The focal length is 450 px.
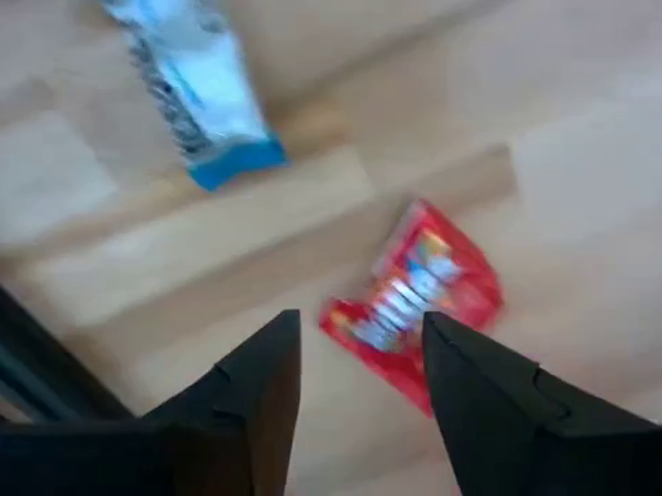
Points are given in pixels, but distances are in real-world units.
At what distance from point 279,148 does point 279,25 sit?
0.038 m

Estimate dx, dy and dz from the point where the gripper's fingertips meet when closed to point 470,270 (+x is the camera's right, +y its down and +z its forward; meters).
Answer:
(0.046, -0.011, 0.063)

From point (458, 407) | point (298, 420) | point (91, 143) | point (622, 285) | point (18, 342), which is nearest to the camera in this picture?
point (458, 407)

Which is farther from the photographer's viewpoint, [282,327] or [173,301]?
[173,301]

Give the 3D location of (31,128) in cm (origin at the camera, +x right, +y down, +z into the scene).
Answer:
(-10.1, -4.0, 14.7)

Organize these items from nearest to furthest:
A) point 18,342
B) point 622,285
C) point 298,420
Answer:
1. point 18,342
2. point 622,285
3. point 298,420

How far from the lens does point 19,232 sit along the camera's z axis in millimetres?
165

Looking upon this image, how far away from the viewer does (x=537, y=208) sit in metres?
0.181

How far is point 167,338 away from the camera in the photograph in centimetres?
19.6

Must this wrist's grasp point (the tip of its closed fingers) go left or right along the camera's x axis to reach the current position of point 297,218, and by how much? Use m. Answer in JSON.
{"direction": "left", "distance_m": 0.021}

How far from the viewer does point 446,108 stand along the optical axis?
15.7 centimetres

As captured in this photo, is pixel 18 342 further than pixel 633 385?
No

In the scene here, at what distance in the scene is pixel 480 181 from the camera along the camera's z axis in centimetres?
17.2

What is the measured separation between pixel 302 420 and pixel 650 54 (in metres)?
0.214

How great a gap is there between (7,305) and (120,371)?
0.180 feet

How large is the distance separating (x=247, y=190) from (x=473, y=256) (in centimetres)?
9.1

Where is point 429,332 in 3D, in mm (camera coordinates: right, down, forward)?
(22, 19, 100)

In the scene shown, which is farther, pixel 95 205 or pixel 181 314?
pixel 181 314

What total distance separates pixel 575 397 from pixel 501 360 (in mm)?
14

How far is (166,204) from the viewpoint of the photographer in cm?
16.5

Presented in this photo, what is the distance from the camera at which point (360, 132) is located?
159 millimetres

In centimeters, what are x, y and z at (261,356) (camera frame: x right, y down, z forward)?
(-1.2, 1.9, 7.9)

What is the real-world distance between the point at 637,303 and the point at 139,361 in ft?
0.767

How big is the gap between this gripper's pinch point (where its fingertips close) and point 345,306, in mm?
77

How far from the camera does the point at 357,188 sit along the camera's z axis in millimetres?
169

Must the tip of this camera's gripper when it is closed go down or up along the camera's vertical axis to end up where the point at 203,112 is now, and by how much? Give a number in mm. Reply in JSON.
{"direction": "up", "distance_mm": 60}

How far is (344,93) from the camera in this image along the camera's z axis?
15.1 cm
